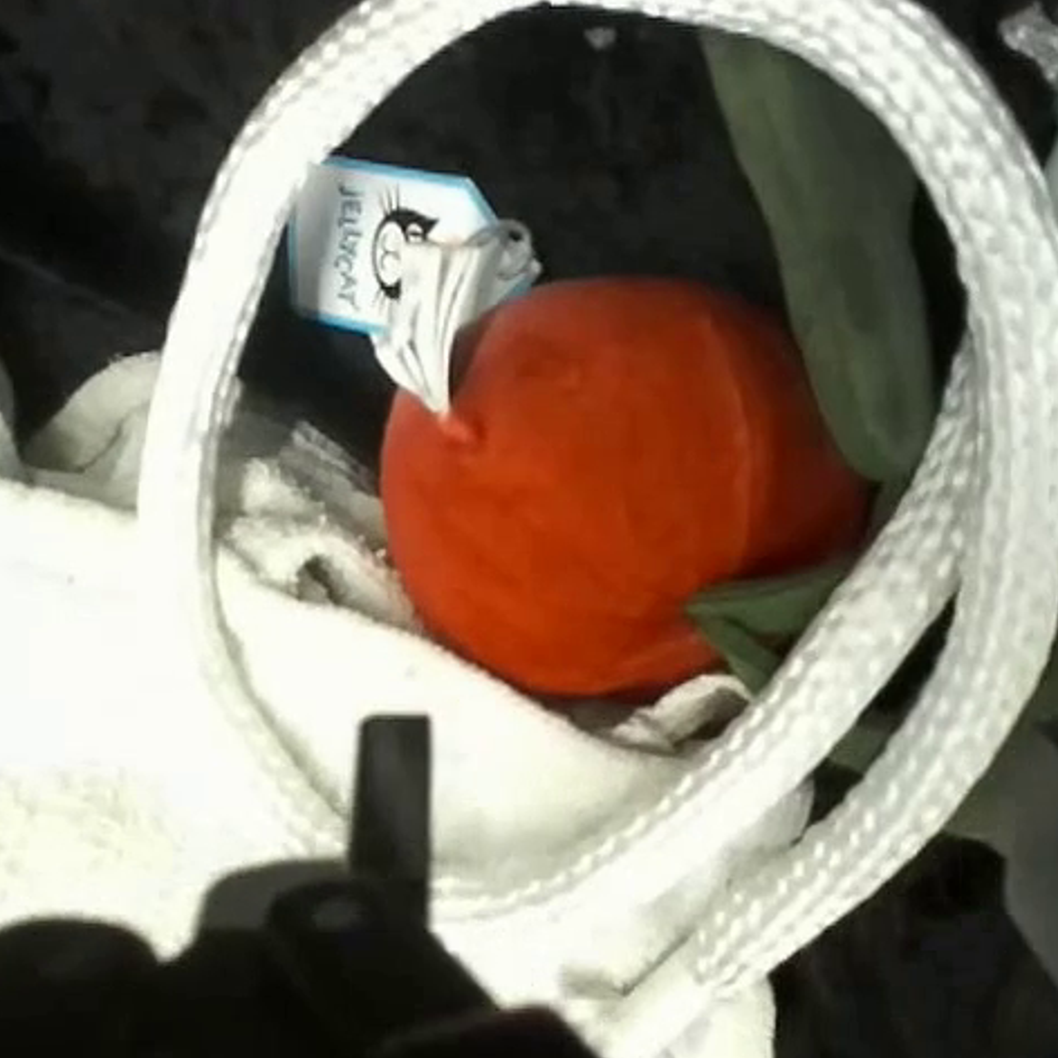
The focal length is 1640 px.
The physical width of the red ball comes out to 0.072 meters.
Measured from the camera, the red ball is 0.252 meters away.
